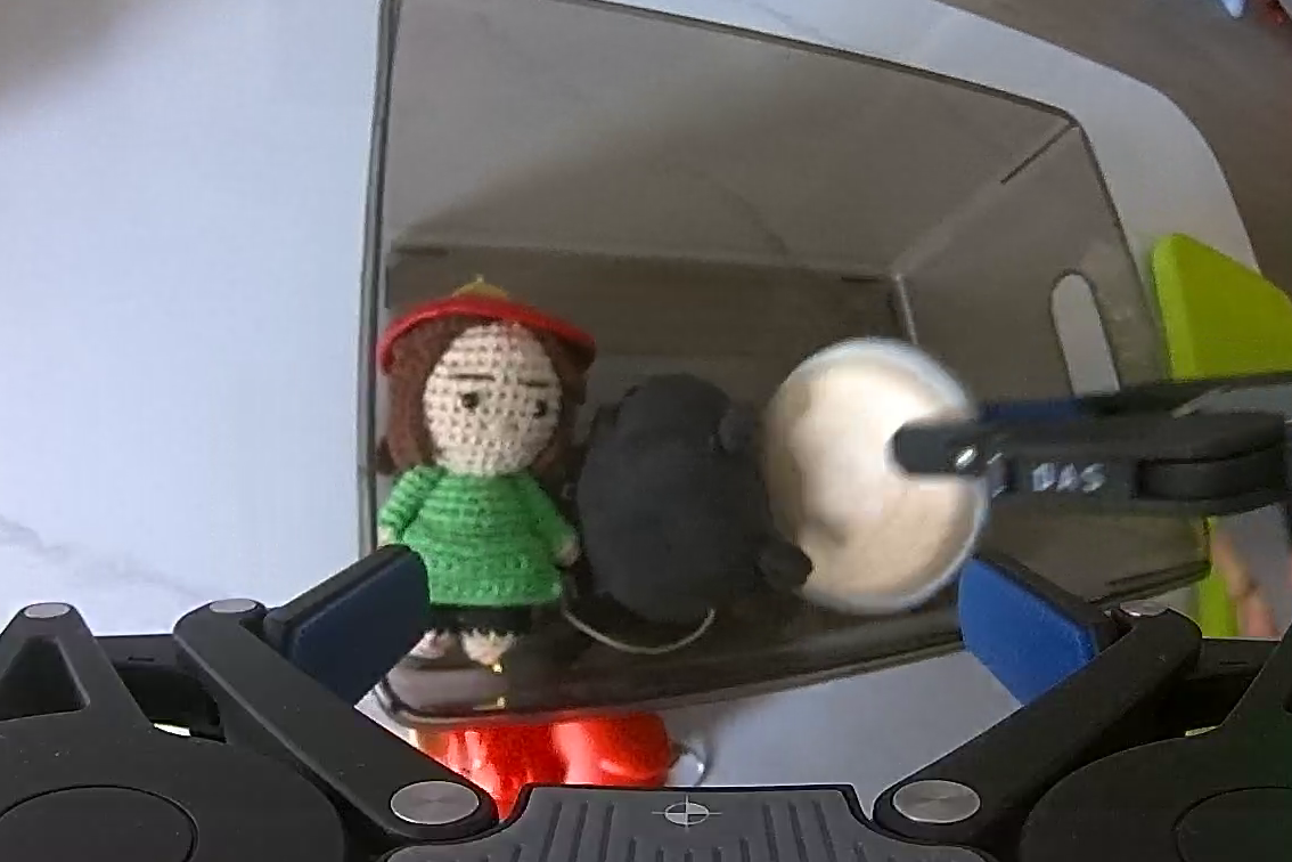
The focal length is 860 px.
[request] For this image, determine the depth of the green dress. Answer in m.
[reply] The green dress sits about 0.278 m away.
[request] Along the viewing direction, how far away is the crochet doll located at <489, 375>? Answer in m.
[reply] About 0.274 m from the camera.
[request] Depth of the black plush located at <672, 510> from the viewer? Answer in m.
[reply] It's 0.291 m away.
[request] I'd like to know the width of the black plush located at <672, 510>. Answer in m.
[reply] Maybe 0.067 m.
